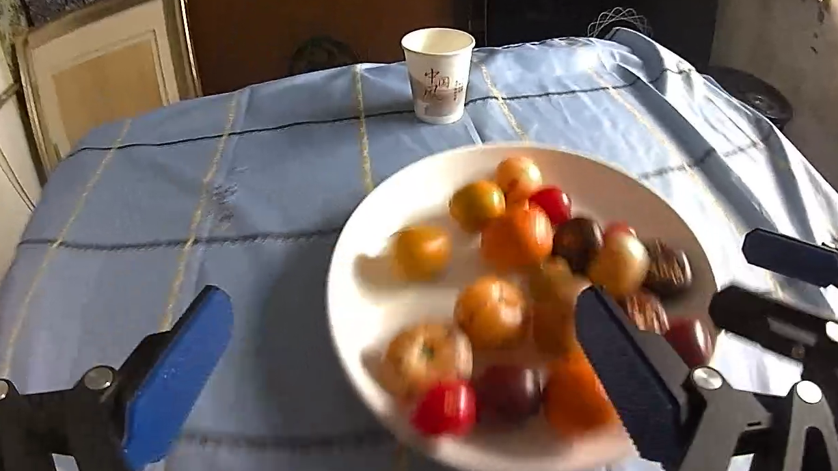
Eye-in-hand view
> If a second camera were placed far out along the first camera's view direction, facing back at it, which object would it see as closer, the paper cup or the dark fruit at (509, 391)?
The paper cup
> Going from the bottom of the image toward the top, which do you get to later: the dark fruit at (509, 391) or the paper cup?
The paper cup
